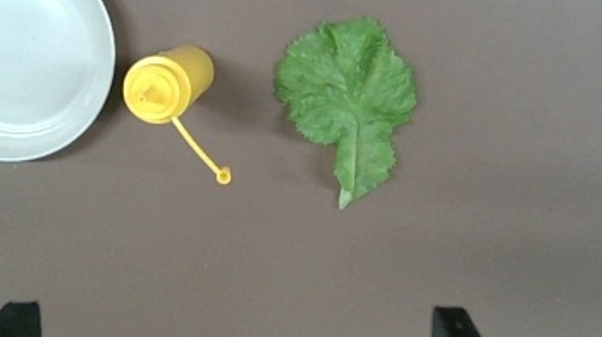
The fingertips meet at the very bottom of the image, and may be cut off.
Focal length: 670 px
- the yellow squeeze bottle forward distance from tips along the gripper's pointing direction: 0.293 m
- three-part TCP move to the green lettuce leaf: 0.066 m right, 0.005 m up and 0.426 m forward
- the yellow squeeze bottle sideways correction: 0.068 m left
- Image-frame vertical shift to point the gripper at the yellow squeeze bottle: up
